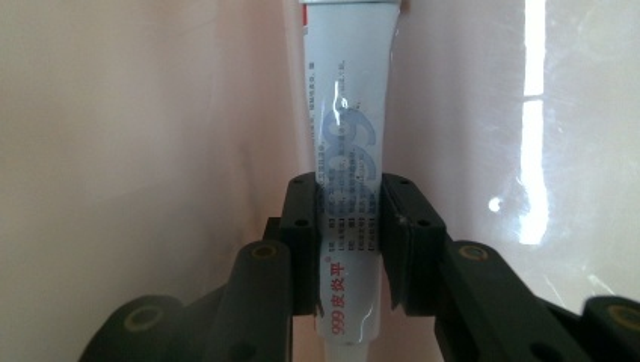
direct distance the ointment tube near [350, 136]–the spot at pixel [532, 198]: 6.8 cm
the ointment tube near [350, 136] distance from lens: 9.0 cm
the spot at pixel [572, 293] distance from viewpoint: 11.4 cm
